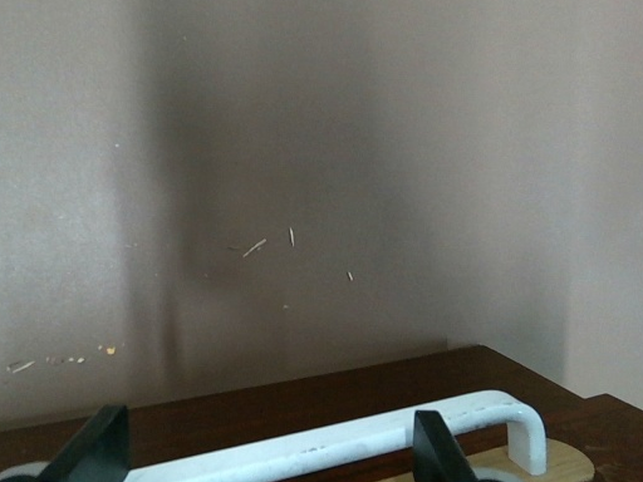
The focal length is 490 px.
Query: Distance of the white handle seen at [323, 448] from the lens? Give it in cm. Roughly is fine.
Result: The estimated depth of the white handle seen at [323, 448] from the camera is 16 centimeters.
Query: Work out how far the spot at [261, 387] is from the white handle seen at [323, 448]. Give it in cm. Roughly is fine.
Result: The straight-line distance between the spot at [261, 387] and the white handle seen at [323, 448] is 15 centimeters.
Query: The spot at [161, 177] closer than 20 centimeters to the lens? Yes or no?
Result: no
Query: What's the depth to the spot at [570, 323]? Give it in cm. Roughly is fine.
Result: From the lens, the spot at [570, 323] is about 38 centimeters away.
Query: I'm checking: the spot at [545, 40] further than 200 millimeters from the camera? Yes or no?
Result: yes
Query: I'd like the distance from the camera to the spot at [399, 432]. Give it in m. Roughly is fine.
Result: From the viewpoint of this photo, the spot at [399, 432] is 0.16 meters away.
